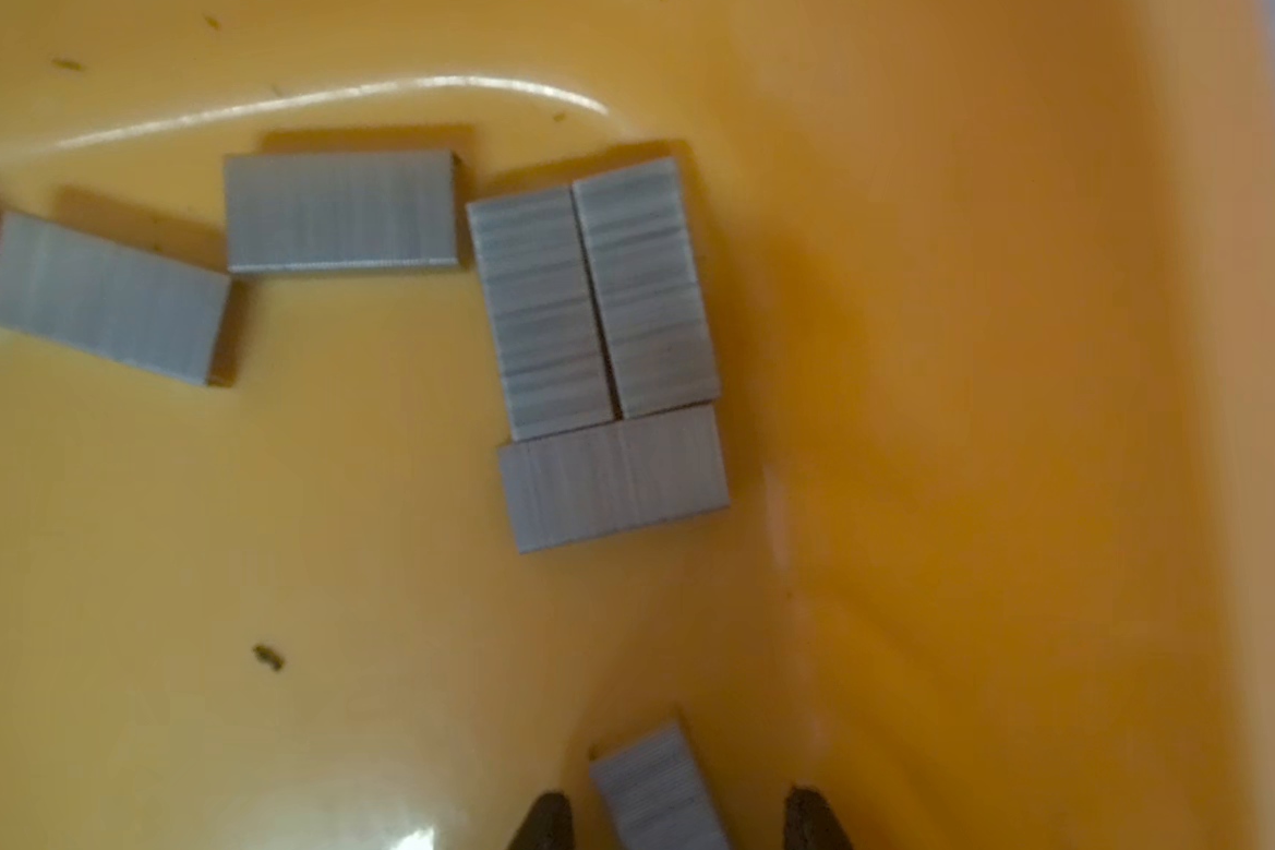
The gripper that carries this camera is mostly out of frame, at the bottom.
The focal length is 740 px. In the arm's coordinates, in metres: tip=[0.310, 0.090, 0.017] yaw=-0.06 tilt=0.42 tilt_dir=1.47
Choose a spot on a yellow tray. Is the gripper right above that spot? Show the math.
Yellow tray: at (35, 849)
Spot straight below the gripper: (672, 837)
Offset right in the picture: about -0.084 m
Offset up in the picture: about -0.003 m
Picture right, in the arm's axes = (cos(yaw), sin(yaw)) = (cos(-0.06), sin(-0.06)) = (0.998, -0.060)
Picture up, in the arm's axes = (-sin(yaw), cos(yaw)) = (0.060, 0.998)
Move = offset right * picture right + offset up * picture up = -0.084 * (0.998, -0.060) + (-0.003) * (0.060, 0.998) = (-0.084, 0.002) m
Goal = tip + move = (0.310, 0.090) + (-0.084, 0.002) = (0.226, 0.092) m
Distance to move = sqrt((-0.084)^2 + 0.002^2) = 0.084 m
Lined up (within 0.02 m)? 0.084 >= 0.02, so no
